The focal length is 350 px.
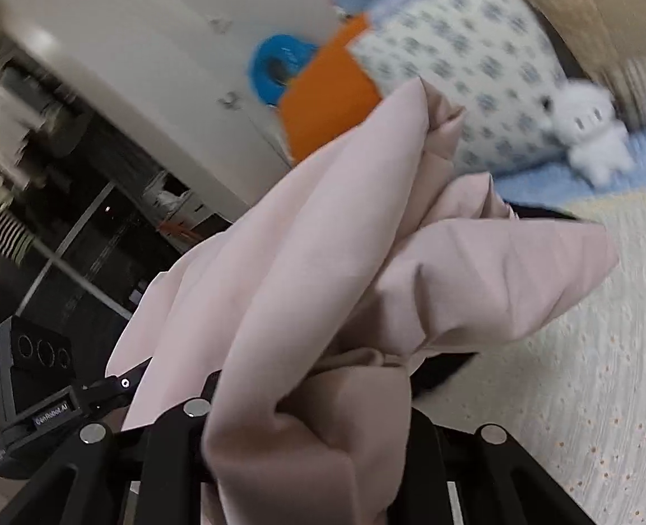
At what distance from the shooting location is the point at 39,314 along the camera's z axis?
2086 millimetres

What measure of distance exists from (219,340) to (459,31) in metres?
0.626

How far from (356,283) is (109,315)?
3.077 metres

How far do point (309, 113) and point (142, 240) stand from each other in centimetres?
229.4

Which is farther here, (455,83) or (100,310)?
(100,310)

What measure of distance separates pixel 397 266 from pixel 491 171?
63.8 centimetres

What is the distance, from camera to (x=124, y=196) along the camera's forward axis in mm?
2539

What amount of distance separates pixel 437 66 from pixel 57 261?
2.888 m

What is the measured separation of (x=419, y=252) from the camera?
0.101 meters

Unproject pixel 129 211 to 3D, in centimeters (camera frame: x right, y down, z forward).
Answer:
(-164.3, -43.4, 258.1)

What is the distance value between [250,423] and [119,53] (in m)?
1.600

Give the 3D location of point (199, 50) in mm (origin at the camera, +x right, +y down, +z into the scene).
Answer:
(-535, -954, 1257)

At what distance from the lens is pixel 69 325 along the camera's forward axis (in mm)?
2273

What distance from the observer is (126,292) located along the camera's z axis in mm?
2633

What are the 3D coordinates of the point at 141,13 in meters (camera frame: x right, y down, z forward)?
(-0.800, -1.139, 1.094)

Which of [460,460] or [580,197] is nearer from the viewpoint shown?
[460,460]

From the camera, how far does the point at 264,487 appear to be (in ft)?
0.211

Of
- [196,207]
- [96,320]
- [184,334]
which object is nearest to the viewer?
[184,334]

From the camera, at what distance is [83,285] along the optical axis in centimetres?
232.9

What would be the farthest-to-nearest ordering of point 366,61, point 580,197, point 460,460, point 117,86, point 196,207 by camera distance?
point 196,207 → point 117,86 → point 366,61 → point 580,197 → point 460,460

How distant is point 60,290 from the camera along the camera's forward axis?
2209 mm

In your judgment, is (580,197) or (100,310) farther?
(100,310)

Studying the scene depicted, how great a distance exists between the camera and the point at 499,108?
51.1 cm
